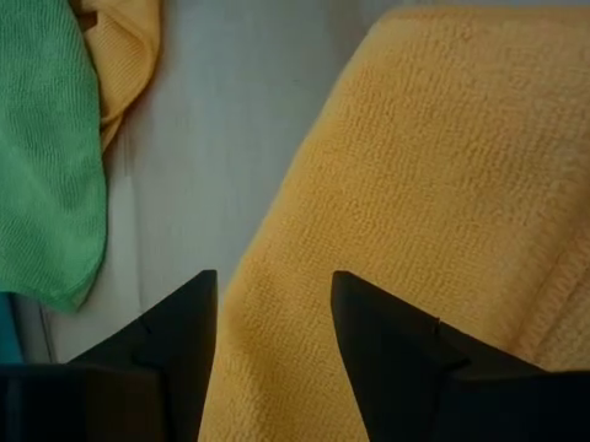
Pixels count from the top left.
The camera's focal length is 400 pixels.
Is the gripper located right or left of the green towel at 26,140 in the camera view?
right

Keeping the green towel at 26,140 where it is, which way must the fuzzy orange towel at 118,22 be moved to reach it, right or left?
left

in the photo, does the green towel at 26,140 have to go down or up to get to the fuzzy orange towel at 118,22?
up

